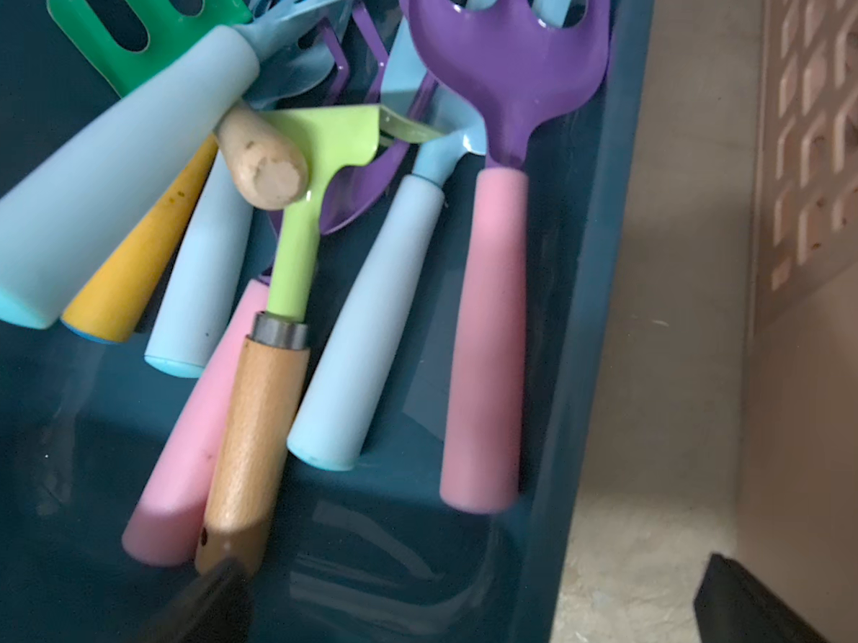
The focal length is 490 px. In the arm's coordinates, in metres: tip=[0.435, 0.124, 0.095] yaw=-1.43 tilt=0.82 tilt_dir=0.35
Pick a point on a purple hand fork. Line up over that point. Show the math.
Purple hand fork: at (525, 71)
Where the gripper would land: (527, 558)
Error right in the image ≈ 0.008 m
Error up in the image ≈ 0.154 m
Image right, in the arm's axes = (cos(yaw), sin(yaw)) = (cos(-1.43), sin(-1.43)) = (0.140, -0.990)
Image up, in the arm's axes = (-sin(yaw), cos(yaw)) = (0.990, 0.140)
Move = error right · image right + error up · image up = 0.008 · (0.140, -0.990) + 0.154 · (0.990, 0.140) = (0.154, 0.014) m
New position = tip + move = (0.435, 0.124) + (0.154, 0.014) = (0.589, 0.138) m
Length of the move = √(0.154² + 0.014²) = 0.155 m
Lined up before moving (within 0.02 m)? 0.155 ≥ 0.02, so no
